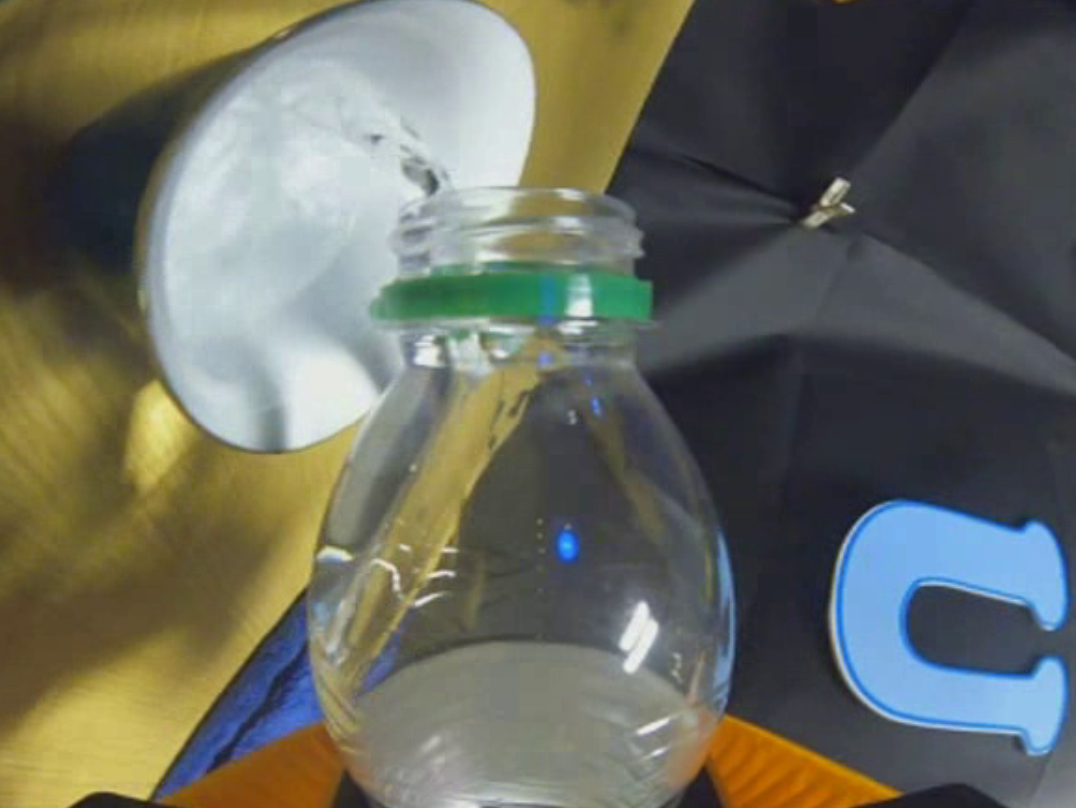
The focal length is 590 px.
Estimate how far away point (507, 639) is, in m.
0.077
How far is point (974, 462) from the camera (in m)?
0.456
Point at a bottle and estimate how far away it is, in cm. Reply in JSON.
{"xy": [524, 583], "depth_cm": 7.6}
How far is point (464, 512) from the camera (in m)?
0.077
